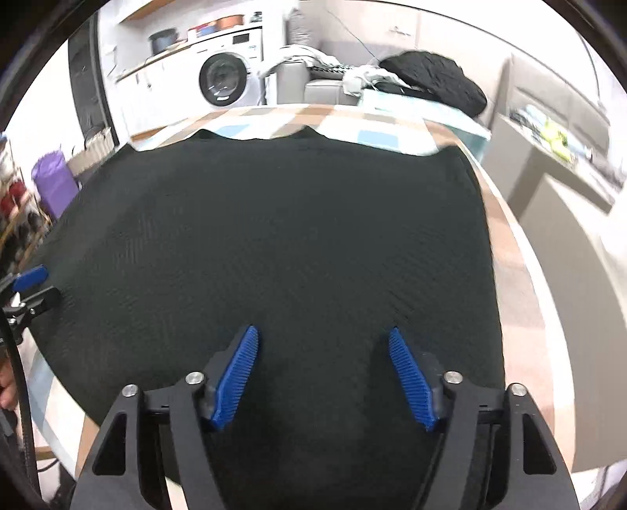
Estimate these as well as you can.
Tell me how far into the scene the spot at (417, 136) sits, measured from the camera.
0.34 m.
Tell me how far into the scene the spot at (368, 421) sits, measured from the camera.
0.10 m.
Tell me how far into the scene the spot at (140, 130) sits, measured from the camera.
1.94 m.
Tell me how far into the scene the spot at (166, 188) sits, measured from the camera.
0.22 m.
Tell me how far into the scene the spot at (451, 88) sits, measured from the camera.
1.07 m.
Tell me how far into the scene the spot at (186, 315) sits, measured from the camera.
0.13 m.
